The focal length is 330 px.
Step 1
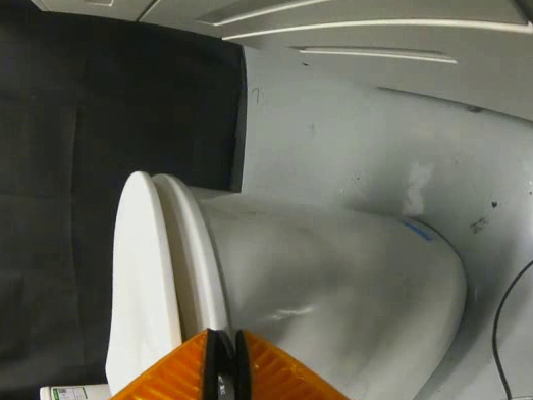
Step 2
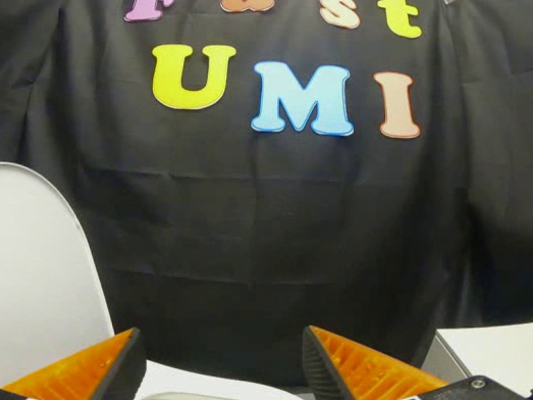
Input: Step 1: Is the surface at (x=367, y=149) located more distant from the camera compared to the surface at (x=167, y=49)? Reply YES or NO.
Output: NO.
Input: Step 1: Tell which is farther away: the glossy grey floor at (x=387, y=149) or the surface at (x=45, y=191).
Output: Out of the glossy grey floor at (x=387, y=149) and the surface at (x=45, y=191), the one further from the camera is the surface at (x=45, y=191).
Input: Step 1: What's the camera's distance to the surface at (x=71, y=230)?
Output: The camera sees the surface at (x=71, y=230) at a depth of 86.7 centimetres.
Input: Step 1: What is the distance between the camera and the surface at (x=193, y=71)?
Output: Relative to the camera, the surface at (x=193, y=71) sits at a depth of 98.3 centimetres.
